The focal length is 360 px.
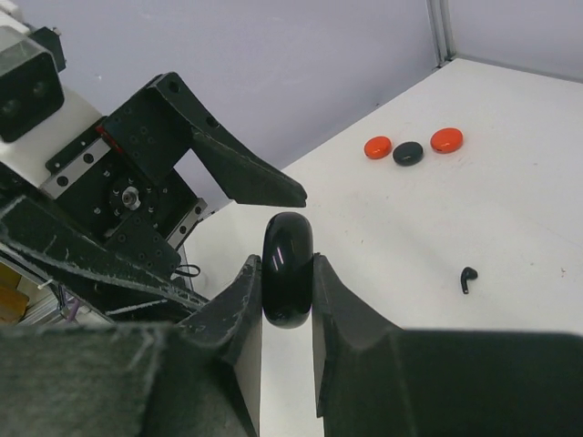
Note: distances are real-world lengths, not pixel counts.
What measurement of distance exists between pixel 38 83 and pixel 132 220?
0.287ft

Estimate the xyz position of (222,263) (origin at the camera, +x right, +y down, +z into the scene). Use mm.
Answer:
(-122, 74, 618)

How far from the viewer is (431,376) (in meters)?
0.034

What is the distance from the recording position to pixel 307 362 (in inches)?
16.66

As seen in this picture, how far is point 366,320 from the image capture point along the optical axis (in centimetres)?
8.2

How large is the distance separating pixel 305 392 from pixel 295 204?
261 millimetres

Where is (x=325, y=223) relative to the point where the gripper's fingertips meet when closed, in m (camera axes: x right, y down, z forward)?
(0.055, -0.014, 0.427)

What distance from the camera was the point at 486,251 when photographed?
1.389 ft

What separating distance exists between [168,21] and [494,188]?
59.0 centimetres

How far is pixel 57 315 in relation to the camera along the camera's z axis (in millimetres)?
750

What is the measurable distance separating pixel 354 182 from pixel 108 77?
1.546ft

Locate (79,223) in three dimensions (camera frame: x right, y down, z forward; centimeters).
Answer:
(-12.4, 0.1, 20.5)

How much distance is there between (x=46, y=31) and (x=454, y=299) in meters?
0.422

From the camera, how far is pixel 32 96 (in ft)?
0.588

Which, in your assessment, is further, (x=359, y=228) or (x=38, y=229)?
(x=359, y=228)

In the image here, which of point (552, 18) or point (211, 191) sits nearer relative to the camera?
point (552, 18)

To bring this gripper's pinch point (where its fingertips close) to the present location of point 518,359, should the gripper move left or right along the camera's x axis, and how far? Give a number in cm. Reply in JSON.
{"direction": "right", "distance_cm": 2.3}

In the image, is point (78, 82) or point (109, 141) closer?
point (109, 141)

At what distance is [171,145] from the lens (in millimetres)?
240

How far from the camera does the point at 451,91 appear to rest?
2.238 feet

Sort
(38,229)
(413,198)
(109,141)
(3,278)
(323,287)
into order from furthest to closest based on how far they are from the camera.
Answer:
(3,278) > (413,198) > (109,141) > (38,229) > (323,287)

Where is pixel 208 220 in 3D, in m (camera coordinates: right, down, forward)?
(-0.175, -0.001, 0.734)

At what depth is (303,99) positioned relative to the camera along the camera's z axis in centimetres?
77.5

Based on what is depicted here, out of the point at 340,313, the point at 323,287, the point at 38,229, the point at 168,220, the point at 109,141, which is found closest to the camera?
the point at 340,313

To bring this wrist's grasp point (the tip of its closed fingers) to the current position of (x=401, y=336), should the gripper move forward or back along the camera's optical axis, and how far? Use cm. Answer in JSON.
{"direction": "back", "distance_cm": 10.9}

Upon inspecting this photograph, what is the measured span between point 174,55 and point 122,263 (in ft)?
1.890

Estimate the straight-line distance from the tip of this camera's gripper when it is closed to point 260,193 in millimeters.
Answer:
107
